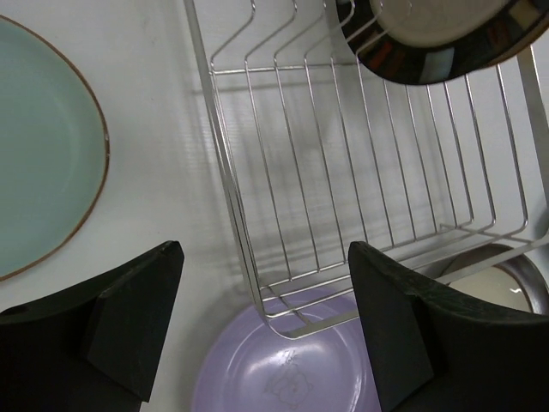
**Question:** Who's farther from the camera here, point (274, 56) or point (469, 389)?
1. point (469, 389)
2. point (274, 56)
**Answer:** 2

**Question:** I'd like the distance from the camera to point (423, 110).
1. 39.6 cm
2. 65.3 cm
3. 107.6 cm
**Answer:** 1

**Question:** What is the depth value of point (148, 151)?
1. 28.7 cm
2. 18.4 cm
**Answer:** 1

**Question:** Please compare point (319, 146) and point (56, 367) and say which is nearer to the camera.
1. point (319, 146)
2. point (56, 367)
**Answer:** 2

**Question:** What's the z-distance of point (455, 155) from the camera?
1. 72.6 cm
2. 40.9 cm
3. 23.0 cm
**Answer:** 2

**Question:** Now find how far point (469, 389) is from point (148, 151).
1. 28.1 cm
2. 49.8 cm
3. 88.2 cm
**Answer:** 1

